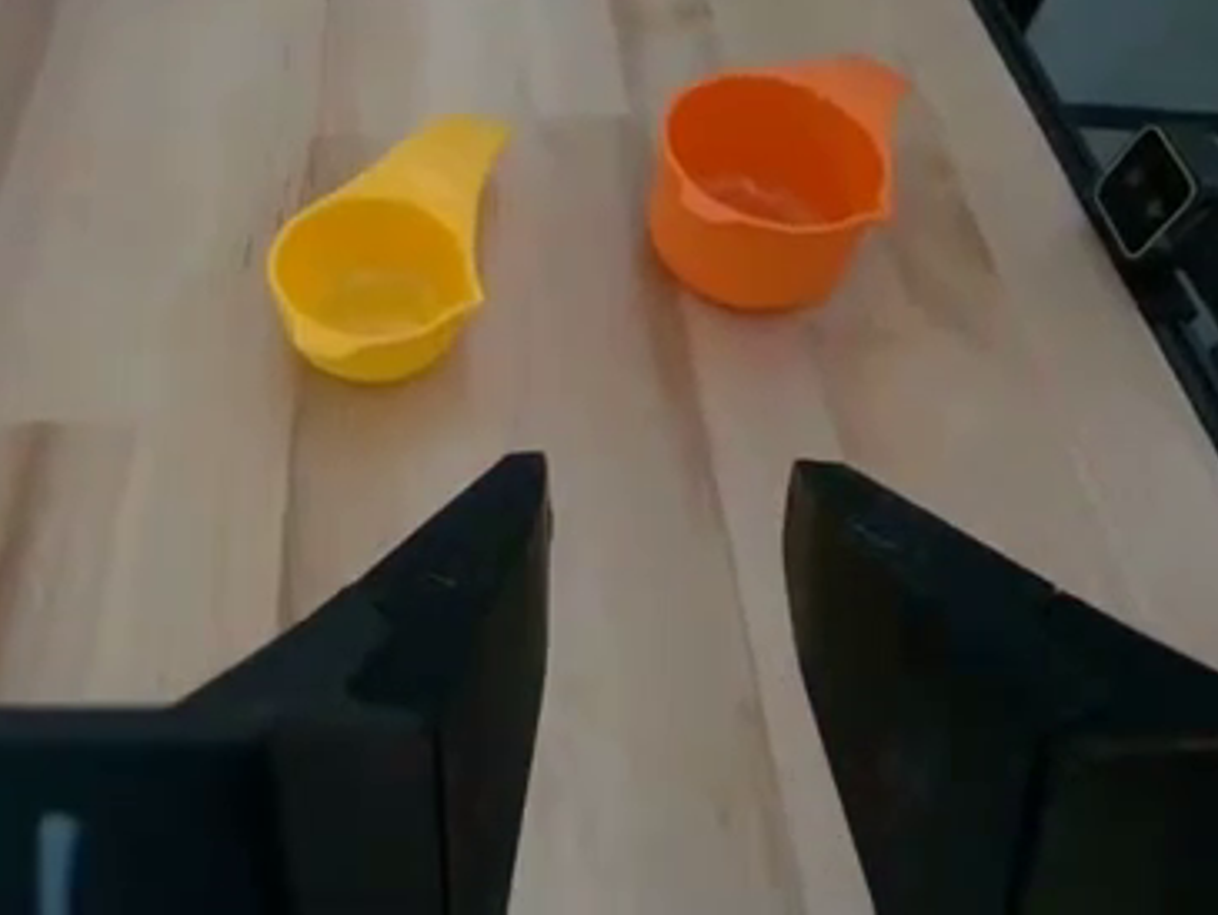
**Question:** Give me the depth of the yellow handle at (432, 168). No need to be exact. Spell it out.
**Answer:** Three hundred eighty-eight millimetres.

**Question:** Tell me how far into the scene the orange measuring cup at (772, 148) sits, measured from the camera. No need to be exact. Spell it out.
**Answer:** Four hundred thirty-four millimetres.

**Question:** would the orange measuring cup at (772, 148) be more than 100 millimetres across
**Answer:** No.

**Question:** Checking: how far is the yellow cup at (372, 278) from my camera right now? No need to be exact. Spell it out.
**Answer:** Three hundred eighty-three millimetres.

